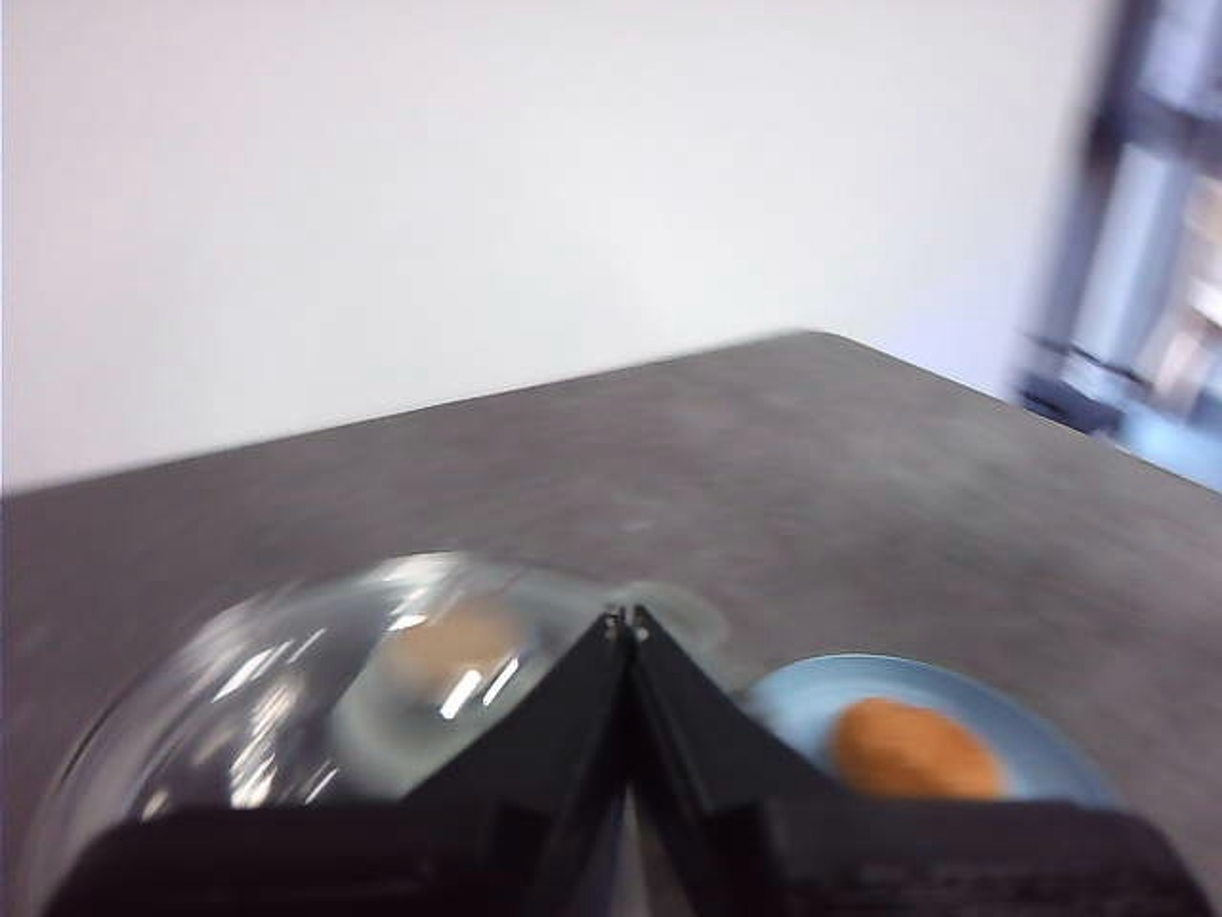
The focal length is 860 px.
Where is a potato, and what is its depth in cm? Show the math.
Location: (915, 747)
Endpoints: (827, 746), (987, 750)
Size in pixels = √((987 - 827)² + (750 - 746)²) = 160 px
True size ≈ 8.0 cm
Distance from the camera = focal length × true size / size in pixels = 860 × 8.0 / 160 = 43.0 cm
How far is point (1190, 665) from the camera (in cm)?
60.9
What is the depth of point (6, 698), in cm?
49.0
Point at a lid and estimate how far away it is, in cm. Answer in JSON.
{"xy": [249, 688], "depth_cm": 34.1}
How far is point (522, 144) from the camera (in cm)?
81.0
